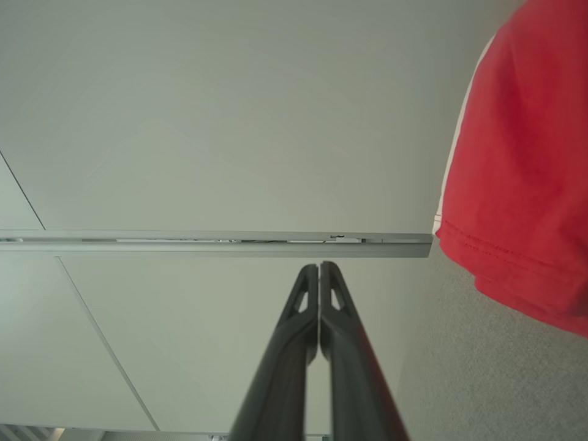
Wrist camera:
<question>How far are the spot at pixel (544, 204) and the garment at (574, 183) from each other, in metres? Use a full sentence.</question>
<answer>As the crow flies, the spot at pixel (544, 204) to the garment at (574, 183) is 0.015 m.</answer>
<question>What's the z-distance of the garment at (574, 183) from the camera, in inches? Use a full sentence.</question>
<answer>From where the picture was taken, the garment at (574, 183) is about 4.2 in away.</answer>
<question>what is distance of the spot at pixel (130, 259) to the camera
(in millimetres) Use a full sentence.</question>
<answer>The spot at pixel (130, 259) lies at roughly 859 mm from the camera.</answer>
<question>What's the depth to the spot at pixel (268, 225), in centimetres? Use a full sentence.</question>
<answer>The spot at pixel (268, 225) sits 77.1 cm from the camera.</answer>
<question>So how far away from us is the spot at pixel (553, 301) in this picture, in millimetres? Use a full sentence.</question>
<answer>The spot at pixel (553, 301) sits 107 mm from the camera.</answer>
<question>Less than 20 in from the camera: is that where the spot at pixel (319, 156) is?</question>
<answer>no</answer>
